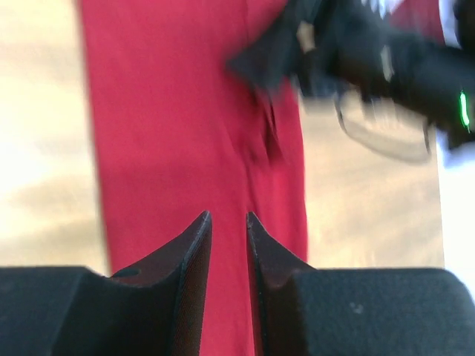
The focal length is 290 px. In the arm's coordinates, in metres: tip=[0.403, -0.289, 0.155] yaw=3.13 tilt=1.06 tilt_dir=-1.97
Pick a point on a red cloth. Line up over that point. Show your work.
Red cloth: pixel (188, 144)
Spot straight below the gripper: (148, 210)
Gap right in the picture ≈ 0.037 m
Gap up in the picture ≈ 0.064 m
Picture right, in the arm's axes = (cos(yaw), sin(yaw)) = (cos(3.13), sin(3.13)) = (-1.000, 0.012)
Picture up, in the arm's axes = (-sin(yaw), cos(yaw)) = (-0.012, -1.000)
Move = gap right × picture right + gap up × picture up = 0.037 × (-1.000, 0.012) + 0.064 × (-0.012, -1.000) = (-0.038, -0.064) m
Goal = tip + move = (0.403, -0.289) + (-0.038, -0.064) = (0.365, -0.353) m
Length of the move = √((-0.038)² + (-0.064)²) = 0.074 m
Lined up before moving (within 0.02 m)? 0.074 ≥ 0.02, so no
